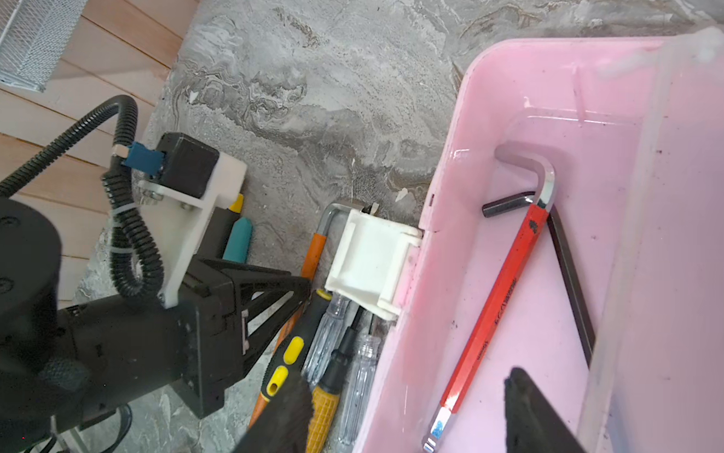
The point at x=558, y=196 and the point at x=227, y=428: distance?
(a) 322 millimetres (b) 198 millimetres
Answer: a
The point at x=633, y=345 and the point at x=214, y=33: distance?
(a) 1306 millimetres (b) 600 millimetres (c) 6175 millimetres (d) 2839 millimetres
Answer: b
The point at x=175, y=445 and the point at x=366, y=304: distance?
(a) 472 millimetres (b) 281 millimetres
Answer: b
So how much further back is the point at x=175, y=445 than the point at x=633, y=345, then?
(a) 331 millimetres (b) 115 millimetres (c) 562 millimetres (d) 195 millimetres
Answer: d
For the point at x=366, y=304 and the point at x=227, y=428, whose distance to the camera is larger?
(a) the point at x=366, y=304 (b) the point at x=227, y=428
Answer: b
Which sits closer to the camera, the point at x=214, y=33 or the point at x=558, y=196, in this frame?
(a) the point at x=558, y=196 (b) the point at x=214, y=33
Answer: a
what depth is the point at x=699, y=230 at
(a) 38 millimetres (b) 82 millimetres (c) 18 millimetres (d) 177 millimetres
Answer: d
